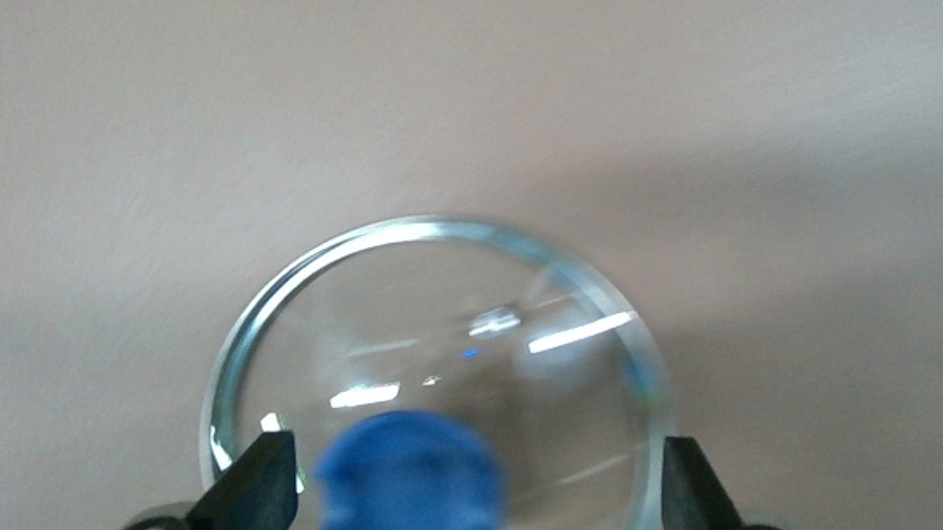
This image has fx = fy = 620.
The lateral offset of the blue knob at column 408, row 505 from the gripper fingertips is 2 centimeters to the left.
